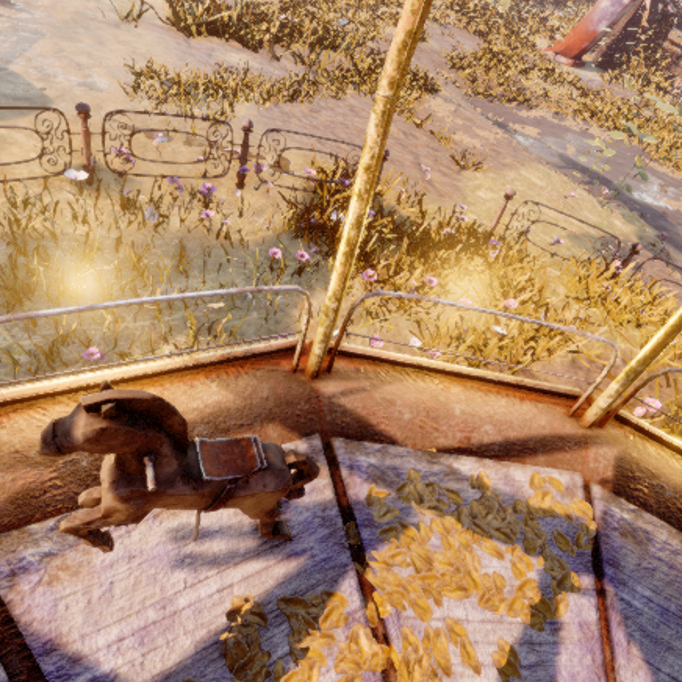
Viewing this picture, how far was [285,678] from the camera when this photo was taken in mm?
1903

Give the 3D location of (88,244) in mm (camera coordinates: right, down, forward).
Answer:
(-2848, -1073, 5736)

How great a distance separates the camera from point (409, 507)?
2648 millimetres

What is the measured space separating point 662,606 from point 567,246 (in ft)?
24.0

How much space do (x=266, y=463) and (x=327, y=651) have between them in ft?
2.81

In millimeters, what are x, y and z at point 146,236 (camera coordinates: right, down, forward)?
(-2194, -1161, 5736)

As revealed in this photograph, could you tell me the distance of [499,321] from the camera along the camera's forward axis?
5932 millimetres

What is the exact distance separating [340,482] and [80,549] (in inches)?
49.7

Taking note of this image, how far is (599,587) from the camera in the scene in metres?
2.62

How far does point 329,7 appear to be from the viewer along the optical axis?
62.9 feet

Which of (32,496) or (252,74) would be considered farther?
(252,74)

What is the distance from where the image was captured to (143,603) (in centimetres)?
199

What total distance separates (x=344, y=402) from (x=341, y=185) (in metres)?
5.41

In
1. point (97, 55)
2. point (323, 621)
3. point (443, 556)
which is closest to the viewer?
point (323, 621)

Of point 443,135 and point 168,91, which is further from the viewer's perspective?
point 443,135

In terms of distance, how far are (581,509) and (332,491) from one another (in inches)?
59.3

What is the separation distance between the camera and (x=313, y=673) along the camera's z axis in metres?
1.94

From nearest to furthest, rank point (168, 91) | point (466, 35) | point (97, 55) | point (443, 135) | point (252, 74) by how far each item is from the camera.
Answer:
point (168, 91) → point (97, 55) → point (252, 74) → point (443, 135) → point (466, 35)

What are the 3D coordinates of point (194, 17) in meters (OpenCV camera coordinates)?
(-3.55, -7.83, 12.64)

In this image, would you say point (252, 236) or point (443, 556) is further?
point (252, 236)

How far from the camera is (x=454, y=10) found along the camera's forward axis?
89.4 ft

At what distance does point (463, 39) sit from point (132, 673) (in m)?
26.5

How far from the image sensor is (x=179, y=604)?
202 cm
